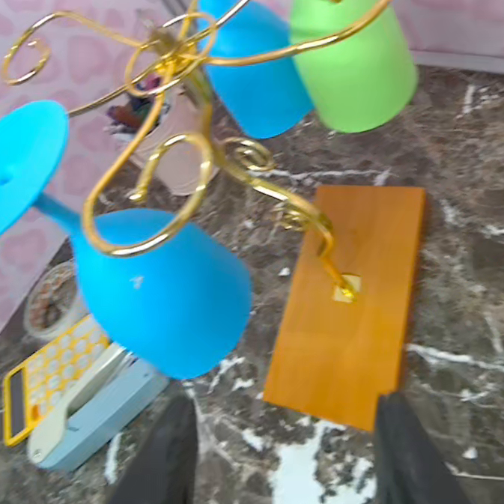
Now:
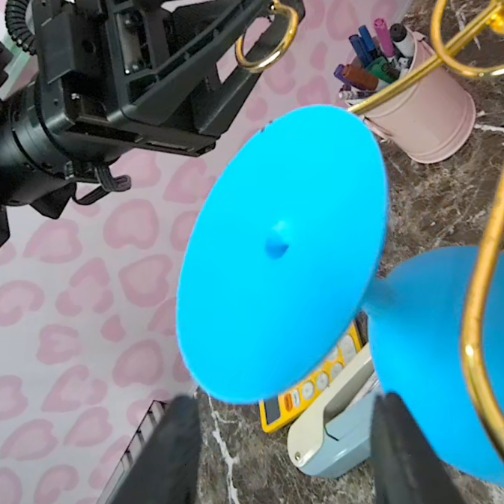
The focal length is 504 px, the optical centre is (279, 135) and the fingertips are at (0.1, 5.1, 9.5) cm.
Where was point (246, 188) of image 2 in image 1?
out of view
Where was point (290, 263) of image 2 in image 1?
[8, 187]
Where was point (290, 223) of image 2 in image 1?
[15, 166]
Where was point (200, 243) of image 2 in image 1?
out of view
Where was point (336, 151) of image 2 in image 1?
[48, 123]
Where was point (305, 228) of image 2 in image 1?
[23, 168]
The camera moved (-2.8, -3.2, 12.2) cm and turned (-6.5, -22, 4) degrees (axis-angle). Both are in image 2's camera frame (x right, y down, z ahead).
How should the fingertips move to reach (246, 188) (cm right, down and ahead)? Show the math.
Match in image 1: out of view, so can't triangulate
Depth ≈ 15.5 cm
Right of the camera = (x - centre x) * depth / focal length = (246 - 279) * 15.5 / 504 = -1.0 cm
Down from the camera = (y - centre y) * depth / focal length = (188 - 135) * 15.5 / 504 = 1.6 cm
Offset = (right, down, depth) - fingertips = (-1.0, 1.6, 15.5) - (0.1, 5.1, 9.5) = (-1.1, -3.5, 6.0) cm
Would closing now pinch that exact spot? no
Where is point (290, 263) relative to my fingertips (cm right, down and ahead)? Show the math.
Match in image 1: (8, 187)
Lens distortion: small
With the camera's turn undone = (8, 187) rotated by (6.5, 22, -4) degrees = (226, 137)
Parallax in y = 137 - 263 = -126 px
Pixels from centre = 137 - 135 = 2 px
Depth = (focal length * move down - pixels from centre * move ahead) / parallax = (504 * (-3.2) - 2 * 12.2) / (-126) = (-1612.8 - 24.4) / (-126) = -1637.2 / (-126) = 13.0 cm
Right of the camera ≈ 0.3 cm
Down from the camera ≈ 3.1 cm
Offset = (right, down, depth) - fingertips = (0.3, 3.1, 13.0) - (0.1, 5.1, 9.5) = (0.2, -2.0, 3.5) cm
Would closing now pinch that exact spot? no
